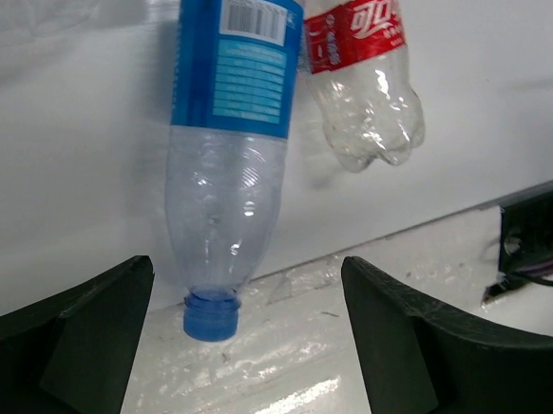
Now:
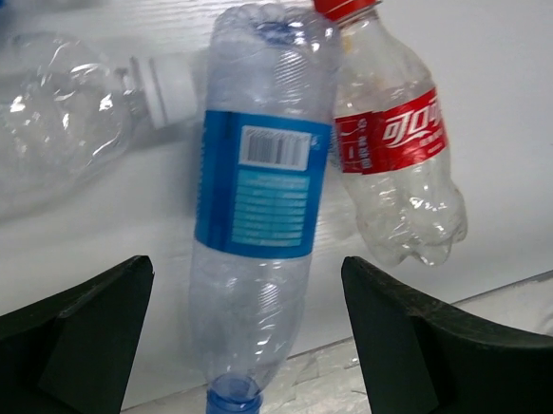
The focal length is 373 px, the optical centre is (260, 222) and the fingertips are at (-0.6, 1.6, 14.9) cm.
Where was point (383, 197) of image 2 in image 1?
[350, 96]
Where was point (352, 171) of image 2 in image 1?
[320, 70]
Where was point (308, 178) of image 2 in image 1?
[285, 55]
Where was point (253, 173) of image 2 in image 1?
[233, 43]
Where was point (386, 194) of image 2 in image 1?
[352, 91]
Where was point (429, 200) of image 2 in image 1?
[392, 97]
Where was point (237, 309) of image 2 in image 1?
[216, 199]
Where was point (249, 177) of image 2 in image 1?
[229, 46]
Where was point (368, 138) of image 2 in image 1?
[336, 32]
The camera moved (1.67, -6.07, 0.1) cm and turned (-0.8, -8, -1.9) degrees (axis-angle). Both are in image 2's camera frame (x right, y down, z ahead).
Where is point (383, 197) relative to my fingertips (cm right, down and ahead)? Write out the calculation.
In image 1: (350, 96)
Lens distortion: small
Corrected for the turn = (350, 96) rotated by (0.8, 8, 1.9) degrees = (413, 88)
Shift in y = 88 - 197 = -109 px
Pixels from centre = 88 - 222 = -134 px
Depth = (focal length × move down - pixels from centre × move ahead) / shift = (373 × (-6.07) - (-134) × 0.1) / (-109) = (-2264.11 - (-13.4)) / (-109) = -2250.71 / (-109) = 20.6 cm
Right of the camera = (x - centre x) × depth / focal length = (383 - 260) × 20.6 / 373 = 6.8 cm
Down from the camera = (y - centre y) × depth / focal length = (197 - 222) × 20.6 / 373 = -1.4 cm
From the fingertips = (right, down, depth) - fingertips = (6.8, -1.4, 20.6) - (-0.6, 1.6, 14.9) = (7.4, -3.0, 5.7) cm
Would closing now pinch that exact spot? no
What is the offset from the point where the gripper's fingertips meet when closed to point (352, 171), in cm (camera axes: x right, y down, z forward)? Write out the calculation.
In image 1: (320, 70)
Lens distortion: small
Corrected for the turn = (320, 70) rotated by (0.8, 8, 1.9) degrees = (381, 62)
Shift in y = 62 - 171 = -109 px
Pixels from centre = 62 - 222 = -160 px
Depth = (focal length × move down - pixels from centre × move ahead) / shift = (373 × (-6.07) - (-160) × 0.1) / (-109) = (-2264.11 - (-16)) / (-109) = -2248.11 / (-109) = 20.6 cm
Right of the camera = (x - centre x) × depth / focal length = (352 - 260) × 20.6 / 373 = 5.1 cm
Down from the camera = (y - centre y) × depth / focal length = (171 - 222) × 20.6 / 373 = -2.8 cm
From the fingertips = (right, down, depth) - fingertips = (5.1, -2.8, 20.6) - (-0.6, 1.6, 14.9) = (5.7, -4.4, 5.7) cm
Would closing now pinch that exact spot? no
